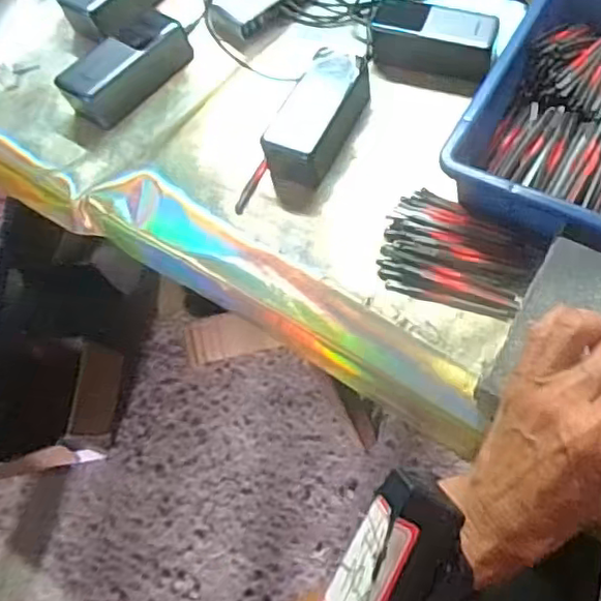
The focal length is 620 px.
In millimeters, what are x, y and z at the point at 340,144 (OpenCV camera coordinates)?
(39, -150, 572)

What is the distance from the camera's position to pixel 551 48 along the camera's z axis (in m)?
0.525

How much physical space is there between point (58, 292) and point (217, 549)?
436 mm

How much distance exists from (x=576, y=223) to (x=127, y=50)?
1.550 ft

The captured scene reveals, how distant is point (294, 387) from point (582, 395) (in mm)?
791

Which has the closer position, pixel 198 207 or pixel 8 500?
pixel 198 207

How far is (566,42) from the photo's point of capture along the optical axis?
0.527 m

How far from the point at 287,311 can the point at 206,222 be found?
11.2cm

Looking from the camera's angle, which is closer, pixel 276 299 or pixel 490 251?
pixel 490 251

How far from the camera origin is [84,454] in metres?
1.032

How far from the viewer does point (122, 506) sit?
104.9 centimetres

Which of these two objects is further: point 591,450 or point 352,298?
point 352,298

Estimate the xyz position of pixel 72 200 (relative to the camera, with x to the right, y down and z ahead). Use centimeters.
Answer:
(-20.4, -10.3, 62.8)

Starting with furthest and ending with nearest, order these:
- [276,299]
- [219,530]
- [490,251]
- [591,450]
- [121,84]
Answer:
[219,530]
[121,84]
[276,299]
[490,251]
[591,450]

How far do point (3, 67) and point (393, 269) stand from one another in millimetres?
482

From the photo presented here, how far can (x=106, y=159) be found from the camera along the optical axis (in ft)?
2.124

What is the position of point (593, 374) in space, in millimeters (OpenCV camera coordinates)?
(141, 35, 288)

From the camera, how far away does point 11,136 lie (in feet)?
2.165

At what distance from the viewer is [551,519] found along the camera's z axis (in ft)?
0.947

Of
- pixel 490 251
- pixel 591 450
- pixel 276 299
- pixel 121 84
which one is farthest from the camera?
pixel 121 84

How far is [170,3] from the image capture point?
2.311ft

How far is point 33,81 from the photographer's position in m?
0.705

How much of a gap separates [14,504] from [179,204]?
0.668 metres
